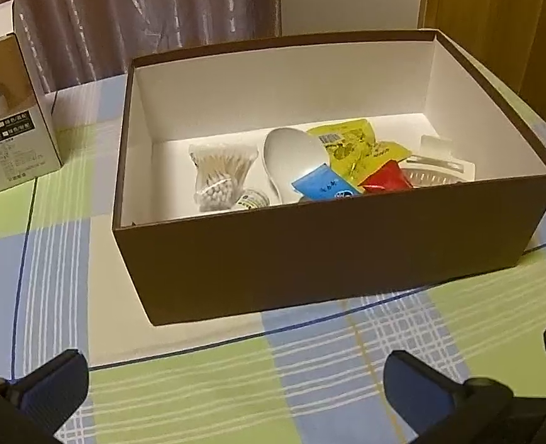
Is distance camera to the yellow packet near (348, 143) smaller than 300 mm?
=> Nope
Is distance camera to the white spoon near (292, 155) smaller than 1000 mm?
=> Yep
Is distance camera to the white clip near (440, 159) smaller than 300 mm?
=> Nope
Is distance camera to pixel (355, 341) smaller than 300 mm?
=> Nope
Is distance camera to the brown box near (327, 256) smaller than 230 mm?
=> Nope
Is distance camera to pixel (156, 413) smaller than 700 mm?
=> Yep
